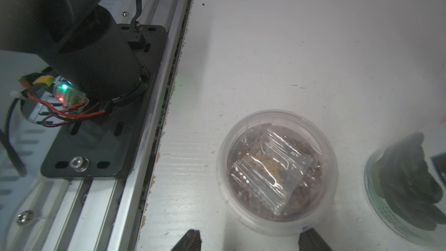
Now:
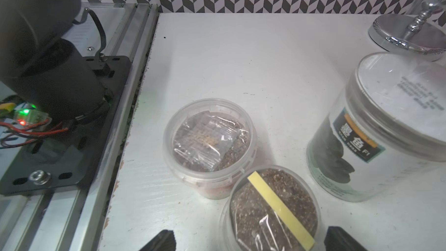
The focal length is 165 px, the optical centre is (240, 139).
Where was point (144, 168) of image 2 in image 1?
[180, 165]
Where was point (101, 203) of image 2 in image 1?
[137, 198]
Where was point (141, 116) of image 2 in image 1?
[177, 102]
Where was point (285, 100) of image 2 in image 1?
[343, 101]
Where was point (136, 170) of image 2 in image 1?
[172, 166]
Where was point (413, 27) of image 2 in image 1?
out of view
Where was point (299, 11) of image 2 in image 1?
out of view
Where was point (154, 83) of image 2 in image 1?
[191, 63]
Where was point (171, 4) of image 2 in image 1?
out of view
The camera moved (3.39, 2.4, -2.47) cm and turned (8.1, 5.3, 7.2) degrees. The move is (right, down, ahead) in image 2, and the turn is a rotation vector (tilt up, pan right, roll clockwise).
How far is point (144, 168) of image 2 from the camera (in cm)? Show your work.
In image 1: (180, 165)
Lens distortion: small
Corrected for the turn = (180, 165) rotated by (-8.1, -5.3, -7.2) degrees = (165, 200)
Shift in y = 200 - 168 = 32 px
Pixels from centre = 200 - 139 = 61 px
Depth = (focal length * move down - pixels from centre * move ahead) / shift = (165 * 2.4 - 61 * (-2.47)) / 32 = (396 - (-150.67)) / 32 = 546.67 / 32 = 17.1 cm
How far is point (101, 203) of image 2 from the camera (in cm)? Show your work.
In image 1: (137, 198)
Lens distortion: small
Corrected for the turn = (137, 198) rotated by (-8.1, -5.3, -7.2) degrees = (117, 247)
Shift in y = 247 - 203 = 44 px
Pixels from centre = 247 - 139 = 108 px
Depth = (focal length * move down - pixels from centre * move ahead) / shift = (165 * 2.4 - 108 * (-2.47)) / 44 = (396 - (-266.76)) / 44 = 662.76 / 44 = 15.1 cm
